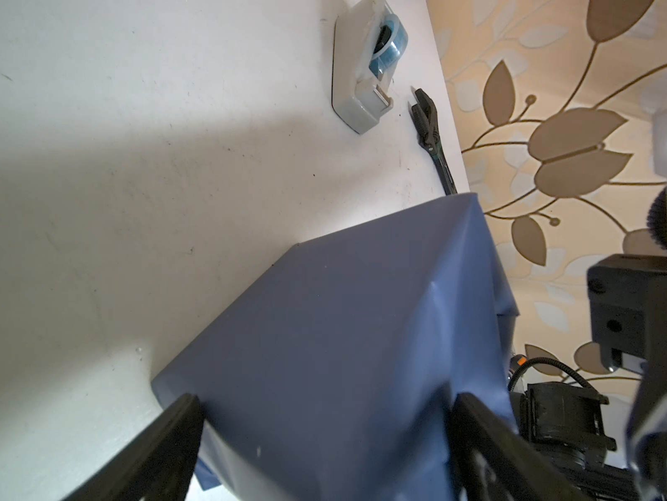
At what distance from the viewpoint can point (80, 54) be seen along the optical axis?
13.2cm

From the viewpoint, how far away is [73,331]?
119 mm

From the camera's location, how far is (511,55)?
549 millimetres

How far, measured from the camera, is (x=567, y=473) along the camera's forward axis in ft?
1.082

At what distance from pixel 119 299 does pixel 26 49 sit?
0.358ft

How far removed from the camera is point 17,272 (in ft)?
0.357

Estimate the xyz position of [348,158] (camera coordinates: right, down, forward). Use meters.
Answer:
(0.015, -0.088, 0.286)

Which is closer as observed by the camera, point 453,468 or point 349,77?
point 453,468

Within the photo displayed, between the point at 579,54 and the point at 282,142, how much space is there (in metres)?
0.599

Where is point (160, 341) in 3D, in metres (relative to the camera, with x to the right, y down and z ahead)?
(-0.090, 0.044, 0.143)

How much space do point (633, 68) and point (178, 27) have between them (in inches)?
26.68

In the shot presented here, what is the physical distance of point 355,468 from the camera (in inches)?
2.54

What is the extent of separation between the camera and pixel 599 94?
49.8 centimetres

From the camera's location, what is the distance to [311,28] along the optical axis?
26.9 centimetres

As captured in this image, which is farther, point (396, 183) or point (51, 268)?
point (396, 183)

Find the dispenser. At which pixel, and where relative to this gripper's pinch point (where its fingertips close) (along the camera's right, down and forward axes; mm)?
[361, 73], offset (29, -209, 174)

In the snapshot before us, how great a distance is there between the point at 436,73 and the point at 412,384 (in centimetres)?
59.5

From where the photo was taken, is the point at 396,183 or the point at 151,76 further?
the point at 396,183
